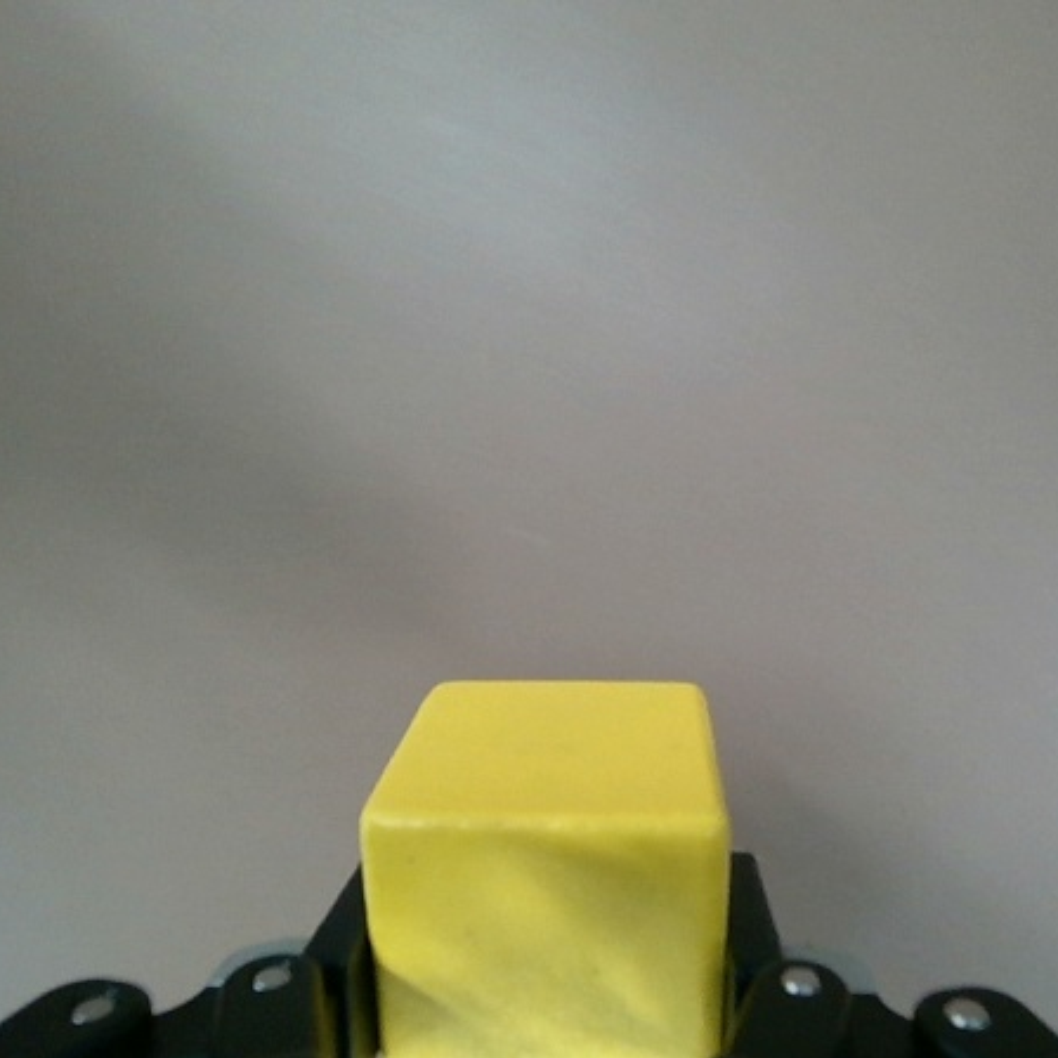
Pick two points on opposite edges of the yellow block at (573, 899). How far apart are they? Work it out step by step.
Physical size ≈ 4.9 cm
Edges: (367, 899), (726, 899)
Apparent size = 726 - 367 = 359 px
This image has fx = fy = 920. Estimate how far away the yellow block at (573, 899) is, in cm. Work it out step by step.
Distance = focal length · physical size / apparent size = 920 · 4.9 / 359 = 12.6 cm
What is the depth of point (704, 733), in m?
0.151
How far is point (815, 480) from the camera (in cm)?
28.9
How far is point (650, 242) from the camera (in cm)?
28.3
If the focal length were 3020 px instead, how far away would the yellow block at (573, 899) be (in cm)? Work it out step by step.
Distance = focal length · physical size / apparent size = 3020 · 4.9 / 359 = 41.2 cm
